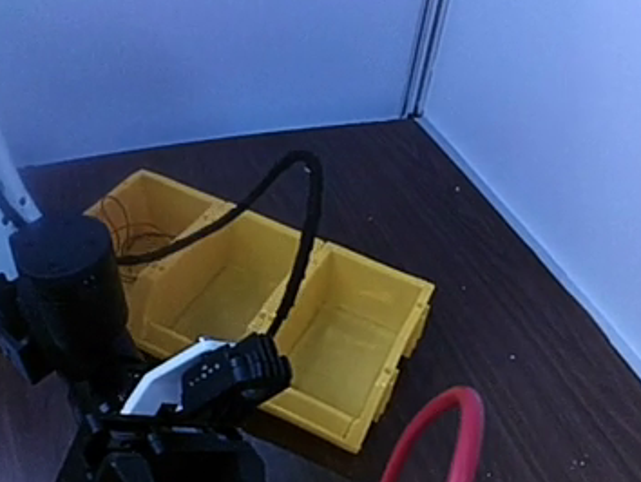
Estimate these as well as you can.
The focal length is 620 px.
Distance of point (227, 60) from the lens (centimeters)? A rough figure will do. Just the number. 90
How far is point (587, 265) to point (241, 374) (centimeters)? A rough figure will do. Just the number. 59
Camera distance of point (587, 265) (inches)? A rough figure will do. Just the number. 29
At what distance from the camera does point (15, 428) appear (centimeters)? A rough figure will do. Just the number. 51
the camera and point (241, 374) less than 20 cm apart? no
